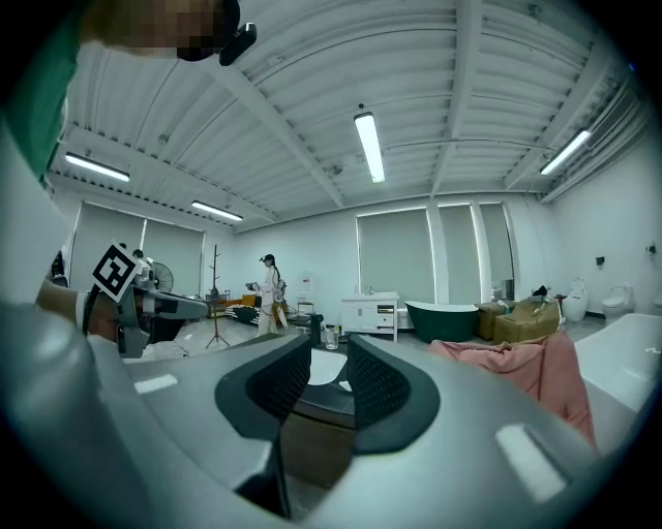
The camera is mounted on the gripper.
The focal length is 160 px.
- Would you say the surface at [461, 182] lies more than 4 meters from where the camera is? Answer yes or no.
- no
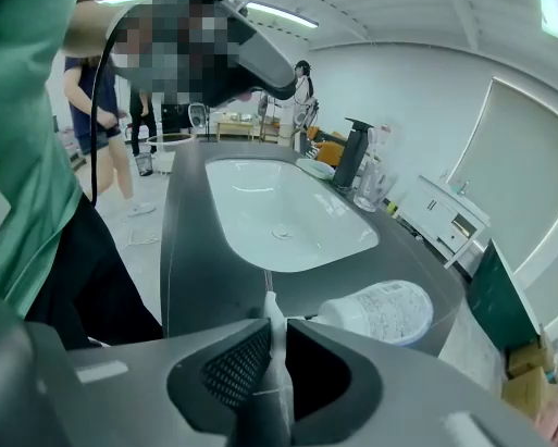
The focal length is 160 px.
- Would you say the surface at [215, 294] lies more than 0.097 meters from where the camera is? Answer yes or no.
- yes
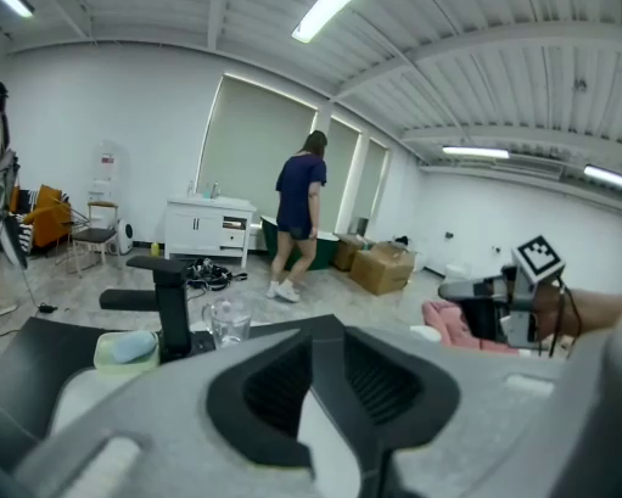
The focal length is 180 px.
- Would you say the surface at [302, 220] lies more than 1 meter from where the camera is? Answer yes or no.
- yes
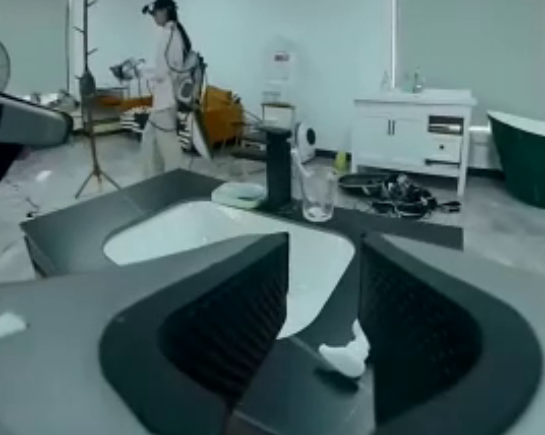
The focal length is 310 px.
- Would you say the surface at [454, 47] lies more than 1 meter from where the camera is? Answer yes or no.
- yes
